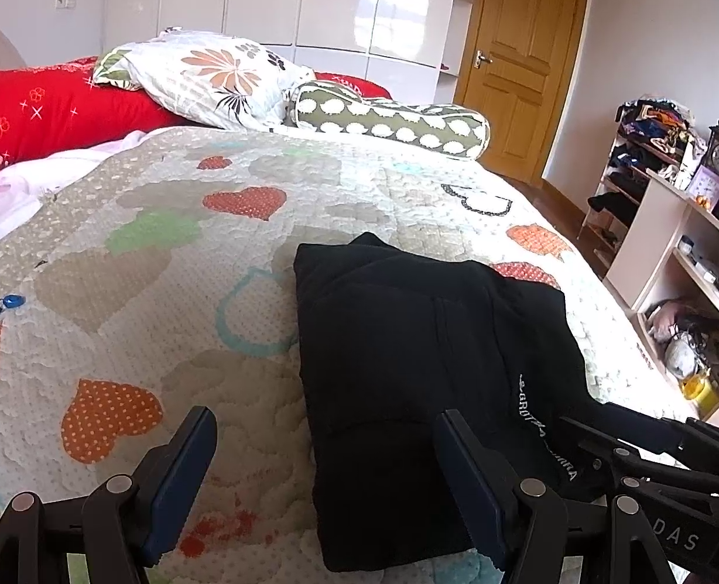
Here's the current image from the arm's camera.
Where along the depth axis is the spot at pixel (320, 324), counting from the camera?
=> 17.8 cm
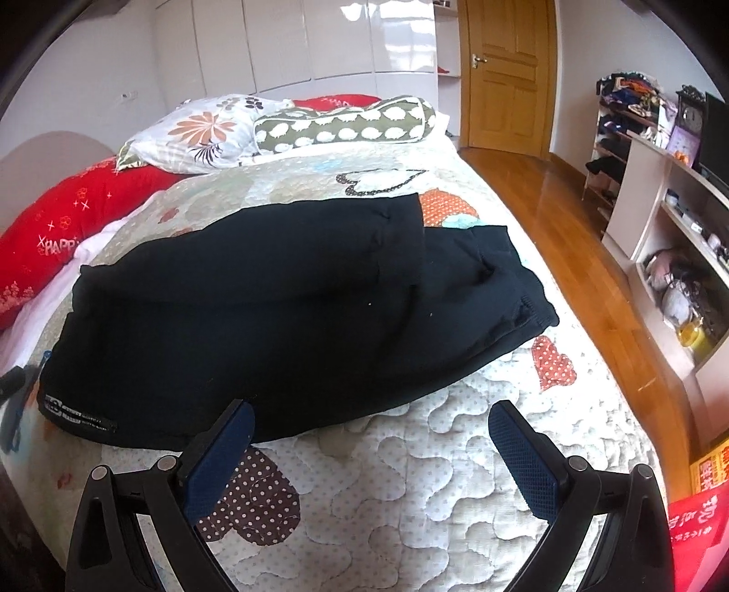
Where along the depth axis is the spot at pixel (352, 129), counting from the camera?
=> 49.8 cm
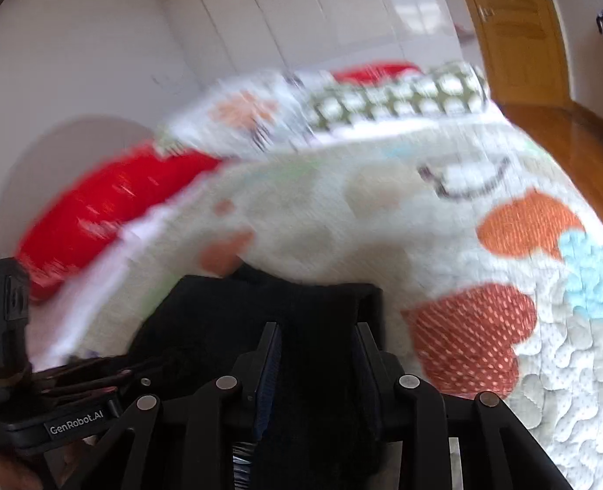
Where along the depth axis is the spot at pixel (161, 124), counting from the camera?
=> 170.7 cm
